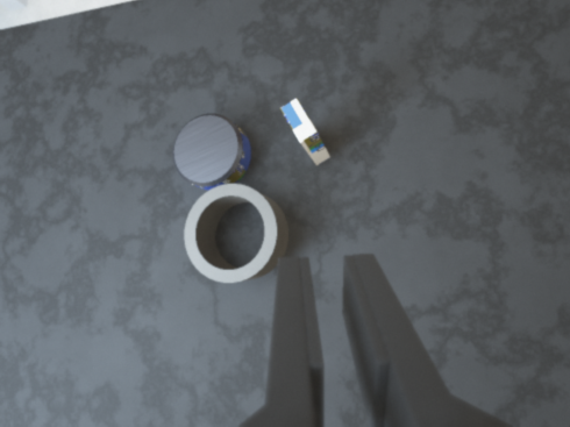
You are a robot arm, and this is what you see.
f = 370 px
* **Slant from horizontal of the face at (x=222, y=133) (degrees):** 0
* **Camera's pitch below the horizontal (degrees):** 74
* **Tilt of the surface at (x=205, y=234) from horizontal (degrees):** 90
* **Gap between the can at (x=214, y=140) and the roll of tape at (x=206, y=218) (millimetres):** 9
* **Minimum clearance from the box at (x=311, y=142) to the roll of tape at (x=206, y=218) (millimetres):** 63
